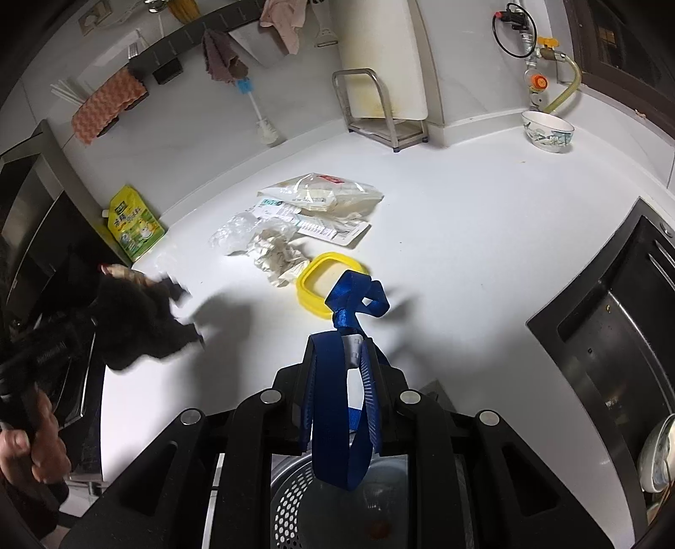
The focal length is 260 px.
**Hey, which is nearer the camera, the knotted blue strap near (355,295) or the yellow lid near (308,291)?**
knotted blue strap

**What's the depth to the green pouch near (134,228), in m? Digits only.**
0.496

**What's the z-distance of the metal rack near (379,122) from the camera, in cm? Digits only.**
48.4

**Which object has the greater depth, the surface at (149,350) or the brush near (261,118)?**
brush near (261,118)

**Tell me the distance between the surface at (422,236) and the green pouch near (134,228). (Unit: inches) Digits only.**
25.9

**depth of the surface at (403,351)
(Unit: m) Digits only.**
0.210

